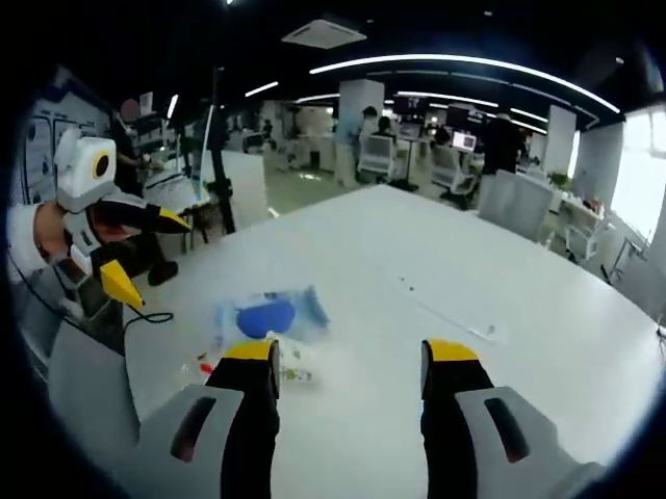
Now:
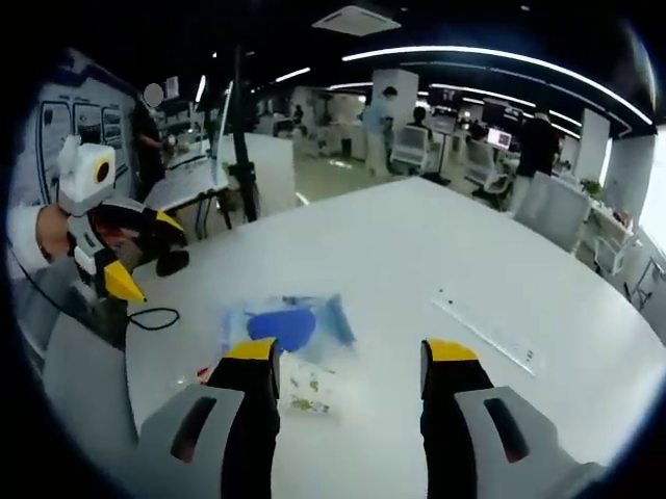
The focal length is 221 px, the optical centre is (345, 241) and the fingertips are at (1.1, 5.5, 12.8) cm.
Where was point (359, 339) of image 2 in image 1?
[333, 321]
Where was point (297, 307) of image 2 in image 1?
[277, 300]
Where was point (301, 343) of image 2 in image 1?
[283, 328]
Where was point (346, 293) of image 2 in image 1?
[319, 286]
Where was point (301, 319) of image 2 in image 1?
[282, 310]
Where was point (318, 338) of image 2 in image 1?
[298, 323]
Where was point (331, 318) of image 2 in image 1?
[307, 306]
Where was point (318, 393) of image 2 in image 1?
[301, 361]
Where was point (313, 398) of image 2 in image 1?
[297, 367]
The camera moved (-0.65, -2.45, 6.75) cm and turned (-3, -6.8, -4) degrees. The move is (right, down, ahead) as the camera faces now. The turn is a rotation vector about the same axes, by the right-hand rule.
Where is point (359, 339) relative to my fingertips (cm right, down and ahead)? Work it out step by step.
Match in image 1: (333, 321)
Lens distortion: small
Corrected for the turn = (333, 321) rotated by (3, 6.8, 4) degrees = (354, 308)
Disparity in y = 308 - 339 = -31 px
Pixels from centre = 308 - 241 = 67 px
Depth = (focal length * move down - pixels from centre * move ahead) / disparity = (221 * (-2.45) - 67 * 6.75) / (-31) = (-541.45 - 452.25) / (-31) = -993.7 / (-31) = 32.1 cm
Right of the camera: about 2.1 cm
Down from the camera: about 15.2 cm
Offset = (right, down, depth) - fingertips = (2.1, 15.2, 32.1) - (1.1, 5.5, 12.8) = (1.0, 9.7, 19.3) cm
Between the fingers? no
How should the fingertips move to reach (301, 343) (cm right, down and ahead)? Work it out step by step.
Match in image 1: (283, 328)
Lens distortion: small
Corrected for the turn = (283, 328) rotated by (3, 6.8, 4) degrees = (306, 309)
Disparity in y = 309 - 343 = -34 px
Pixels from centre = 309 - 241 = 68 px
Depth = (focal length * move down - pixels from centre * move ahead) / disparity = (221 * (-2.45) - 68 * 6.75) / (-34) = (-541.45 - 459) / (-34) = -1000.45 / (-34) = 29.4 cm
Right of the camera: about -6.5 cm
Down from the camera: about 14.9 cm
Offset = (right, down, depth) - fingertips = (-6.5, 14.9, 29.4) - (1.1, 5.5, 12.8) = (-7.6, 9.4, 16.6) cm
Between the fingers? no
